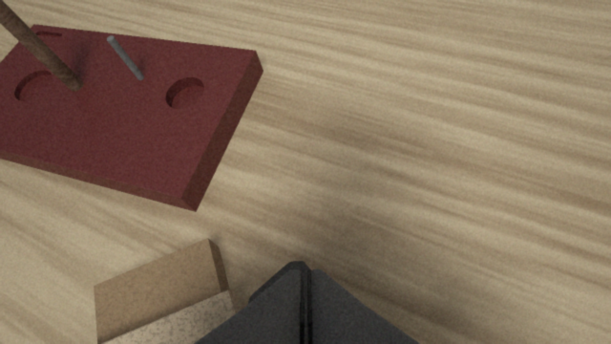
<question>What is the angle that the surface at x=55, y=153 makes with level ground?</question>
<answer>about 0 deg</answer>
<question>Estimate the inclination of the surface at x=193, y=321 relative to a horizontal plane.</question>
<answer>about 14 deg</answer>
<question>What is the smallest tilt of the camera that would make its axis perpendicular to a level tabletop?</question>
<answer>about 30 deg</answer>
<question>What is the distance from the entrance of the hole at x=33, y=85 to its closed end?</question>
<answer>about 0.4cm</answer>
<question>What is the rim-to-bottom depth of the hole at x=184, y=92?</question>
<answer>about 0.7cm</answer>
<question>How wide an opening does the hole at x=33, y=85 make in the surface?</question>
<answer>about 2.6cm</answer>
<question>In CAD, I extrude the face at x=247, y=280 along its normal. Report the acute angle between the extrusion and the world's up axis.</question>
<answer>about 0 deg</answer>
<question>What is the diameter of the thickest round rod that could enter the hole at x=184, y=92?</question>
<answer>about 2.3cm</answer>
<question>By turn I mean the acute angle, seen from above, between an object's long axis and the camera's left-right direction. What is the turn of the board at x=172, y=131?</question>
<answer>about 18 deg</answer>
